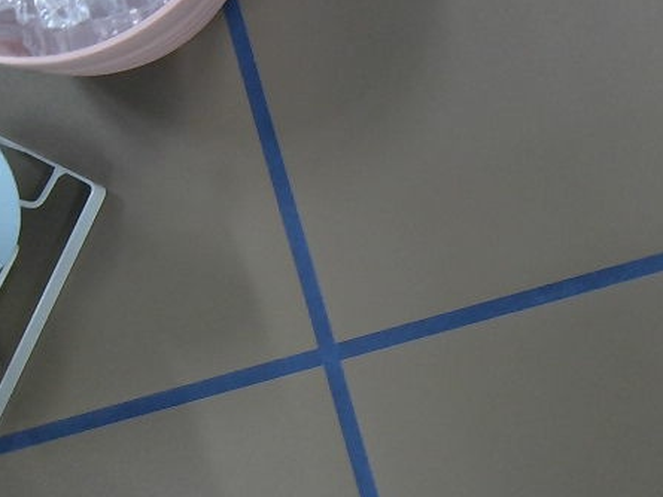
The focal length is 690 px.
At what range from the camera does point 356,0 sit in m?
0.40

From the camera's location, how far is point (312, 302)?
0.39 m

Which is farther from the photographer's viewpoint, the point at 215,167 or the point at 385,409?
the point at 215,167

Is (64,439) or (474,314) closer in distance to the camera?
(474,314)

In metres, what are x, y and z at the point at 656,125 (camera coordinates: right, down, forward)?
(0.177, -0.067, 0.369)

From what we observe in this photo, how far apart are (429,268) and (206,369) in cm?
13.7

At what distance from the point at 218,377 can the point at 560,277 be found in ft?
0.65

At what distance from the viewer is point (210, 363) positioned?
1.287ft

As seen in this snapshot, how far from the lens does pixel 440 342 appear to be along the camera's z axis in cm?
37.6

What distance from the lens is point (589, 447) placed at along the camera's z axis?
36.0 cm

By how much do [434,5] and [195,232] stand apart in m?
0.19

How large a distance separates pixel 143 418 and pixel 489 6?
30.2cm

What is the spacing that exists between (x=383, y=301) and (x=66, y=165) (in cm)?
19.9

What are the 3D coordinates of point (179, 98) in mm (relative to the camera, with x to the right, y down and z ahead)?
(-86, -85, 408)

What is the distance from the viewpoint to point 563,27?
1.249 feet

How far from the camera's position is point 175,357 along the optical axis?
39.5cm

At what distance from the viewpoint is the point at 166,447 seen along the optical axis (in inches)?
15.43

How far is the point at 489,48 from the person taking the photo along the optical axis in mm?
385

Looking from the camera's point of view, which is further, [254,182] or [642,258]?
[254,182]

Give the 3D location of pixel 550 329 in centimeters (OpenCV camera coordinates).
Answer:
(11.9, 4.4, 36.8)

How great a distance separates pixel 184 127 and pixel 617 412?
28.8 cm
